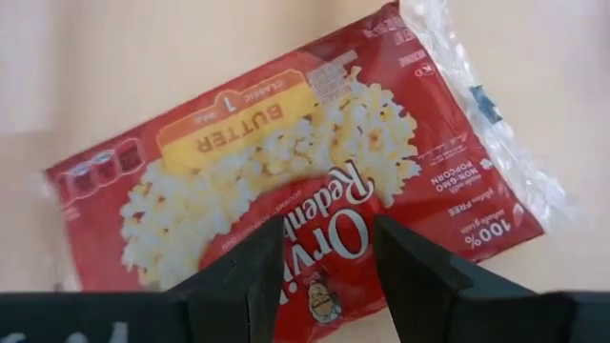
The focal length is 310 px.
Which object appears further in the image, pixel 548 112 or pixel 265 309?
pixel 548 112

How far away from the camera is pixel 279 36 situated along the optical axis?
13.9 cm

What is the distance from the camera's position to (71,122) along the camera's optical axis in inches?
5.38

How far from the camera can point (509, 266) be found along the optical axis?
0.114 meters

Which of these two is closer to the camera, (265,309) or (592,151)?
(265,309)

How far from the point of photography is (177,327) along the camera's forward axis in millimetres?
36

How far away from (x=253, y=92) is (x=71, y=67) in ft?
0.306

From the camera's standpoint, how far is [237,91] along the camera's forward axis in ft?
0.395

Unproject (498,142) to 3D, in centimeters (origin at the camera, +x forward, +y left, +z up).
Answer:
(11.4, -7.1, 1.2)

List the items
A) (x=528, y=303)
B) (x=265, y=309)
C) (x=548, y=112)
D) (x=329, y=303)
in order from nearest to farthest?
(x=528, y=303)
(x=265, y=309)
(x=329, y=303)
(x=548, y=112)

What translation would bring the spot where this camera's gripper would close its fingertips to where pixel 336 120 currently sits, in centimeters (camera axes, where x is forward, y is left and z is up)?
(0.5, -0.1, 3.8)

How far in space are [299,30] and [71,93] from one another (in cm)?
10.8

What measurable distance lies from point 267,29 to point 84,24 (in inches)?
3.49

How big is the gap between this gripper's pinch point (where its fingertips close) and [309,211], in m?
0.010

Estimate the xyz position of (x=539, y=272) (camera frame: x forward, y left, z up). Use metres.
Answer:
(0.113, -0.087, -0.036)

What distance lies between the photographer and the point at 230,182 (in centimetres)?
11.4

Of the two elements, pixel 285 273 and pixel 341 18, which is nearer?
pixel 285 273

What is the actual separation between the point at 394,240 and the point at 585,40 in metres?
0.128

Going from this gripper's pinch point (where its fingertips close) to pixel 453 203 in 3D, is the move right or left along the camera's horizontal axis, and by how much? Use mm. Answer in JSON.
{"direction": "right", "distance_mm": 41}

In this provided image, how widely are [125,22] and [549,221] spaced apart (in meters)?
0.200

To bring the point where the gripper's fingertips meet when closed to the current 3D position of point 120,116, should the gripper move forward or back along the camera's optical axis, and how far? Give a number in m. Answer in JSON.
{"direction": "forward", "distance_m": 0.027}

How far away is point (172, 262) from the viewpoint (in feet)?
0.359

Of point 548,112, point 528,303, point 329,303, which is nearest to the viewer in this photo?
point 528,303

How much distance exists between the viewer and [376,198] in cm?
10.9

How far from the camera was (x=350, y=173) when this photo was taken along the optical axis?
0.111 metres

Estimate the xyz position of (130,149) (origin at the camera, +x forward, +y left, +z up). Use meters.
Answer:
(0.118, 0.066, 0.009)

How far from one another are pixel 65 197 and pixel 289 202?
85mm
